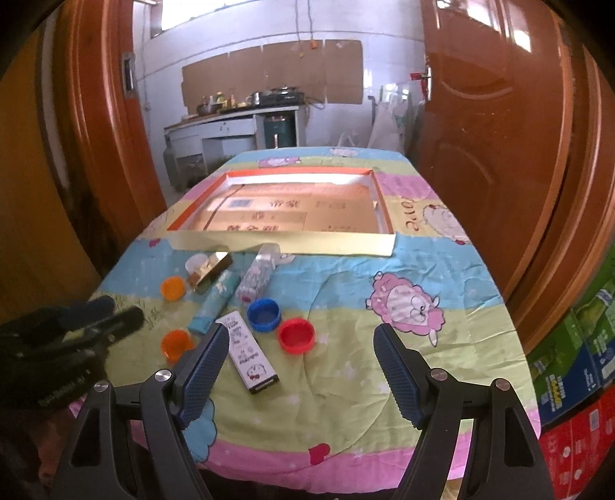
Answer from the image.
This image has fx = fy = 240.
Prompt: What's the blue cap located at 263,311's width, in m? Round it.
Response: 0.03 m

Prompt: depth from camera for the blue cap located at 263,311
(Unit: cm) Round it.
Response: 21 cm

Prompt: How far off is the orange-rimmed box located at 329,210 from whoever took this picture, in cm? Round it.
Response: 35 cm

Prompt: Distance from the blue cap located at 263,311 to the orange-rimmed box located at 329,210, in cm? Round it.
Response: 19 cm

